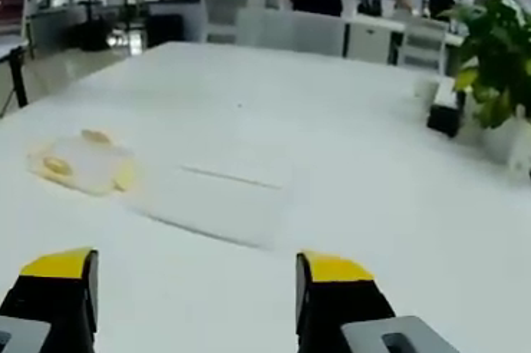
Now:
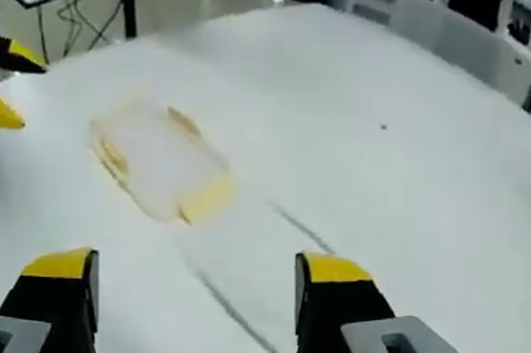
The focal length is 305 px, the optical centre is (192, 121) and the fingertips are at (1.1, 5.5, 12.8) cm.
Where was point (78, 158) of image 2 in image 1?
[24, 179]
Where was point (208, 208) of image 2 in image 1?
[134, 178]
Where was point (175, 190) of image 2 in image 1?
[108, 174]
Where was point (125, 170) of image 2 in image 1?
[68, 172]
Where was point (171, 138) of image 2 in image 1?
[93, 146]
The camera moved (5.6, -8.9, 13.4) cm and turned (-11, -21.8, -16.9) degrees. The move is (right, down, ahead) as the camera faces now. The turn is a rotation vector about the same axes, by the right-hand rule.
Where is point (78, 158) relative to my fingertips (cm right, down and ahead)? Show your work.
In image 1: (24, 179)
Lens distortion: too large to triangulate
Depth ≈ 33.8 cm
Right of the camera ≈ -13.3 cm
Down from the camera ≈ 4.4 cm
From the fingertips = (right, down, depth) - fingertips = (-13.3, 4.4, 33.8) - (1.1, 5.5, 12.8) = (-14.4, -1.1, 21.0) cm
Would the fingertips close on that exact spot? no
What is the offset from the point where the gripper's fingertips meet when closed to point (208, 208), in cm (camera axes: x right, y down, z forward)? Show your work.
In image 1: (134, 178)
Lens distortion: small
With the camera's turn undone = (134, 178) rotated by (11, 21.8, 16.9) degrees = (245, 117)
Shift in y = 117 - 208 = -91 px
Pixels from centre = 117 - 121 = -4 px
Depth = (focal length * move down - pixels from centre * move ahead) / shift = (305 * (-8.9) - (-4) * 13.4) / (-91) = (-2714.5 - (-53.6)) / (-91) = -2660.9 / (-91) = 29.2 cm
Right of the camera ≈ 1.7 cm
Down from the camera ≈ 8.6 cm
From the fingertips = (right, down, depth) - fingertips = (1.7, 8.6, 29.2) - (1.1, 5.5, 12.8) = (0.6, 3.1, 16.4) cm
Would the fingertips close on that exact spot? no
